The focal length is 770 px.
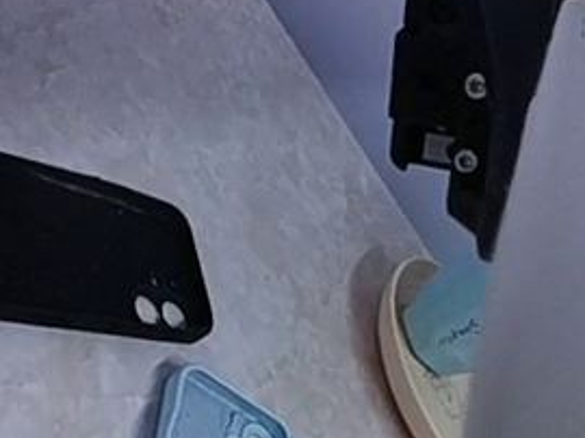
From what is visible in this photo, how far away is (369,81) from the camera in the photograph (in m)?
0.735

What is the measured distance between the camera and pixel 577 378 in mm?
49

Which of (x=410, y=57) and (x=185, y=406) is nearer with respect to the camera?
(x=410, y=57)

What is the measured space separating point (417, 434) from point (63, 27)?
1.061 feet

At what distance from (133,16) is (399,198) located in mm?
326

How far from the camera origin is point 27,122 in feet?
1.173

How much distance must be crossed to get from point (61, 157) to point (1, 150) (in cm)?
3.7

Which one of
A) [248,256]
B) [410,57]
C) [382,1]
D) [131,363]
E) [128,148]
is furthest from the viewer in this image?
[382,1]

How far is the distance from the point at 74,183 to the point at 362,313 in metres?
0.241

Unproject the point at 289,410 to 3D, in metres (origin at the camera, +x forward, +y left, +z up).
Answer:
(0.399, 0.003, -0.101)

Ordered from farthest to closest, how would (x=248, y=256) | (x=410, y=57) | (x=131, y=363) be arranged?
(x=248, y=256)
(x=131, y=363)
(x=410, y=57)

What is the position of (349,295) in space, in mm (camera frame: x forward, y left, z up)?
(518, -39, -52)

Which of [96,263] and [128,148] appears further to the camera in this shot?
[128,148]

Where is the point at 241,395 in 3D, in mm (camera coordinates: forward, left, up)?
(359, 25, -83)

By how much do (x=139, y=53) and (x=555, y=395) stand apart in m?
0.446

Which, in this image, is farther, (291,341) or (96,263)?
(291,341)

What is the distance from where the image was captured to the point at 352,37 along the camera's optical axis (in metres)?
0.730

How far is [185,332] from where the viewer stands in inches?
14.17

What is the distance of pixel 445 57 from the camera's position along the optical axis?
201 mm

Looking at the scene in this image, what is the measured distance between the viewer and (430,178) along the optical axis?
69.7 centimetres

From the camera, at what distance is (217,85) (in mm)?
524

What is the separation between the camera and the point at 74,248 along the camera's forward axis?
334mm
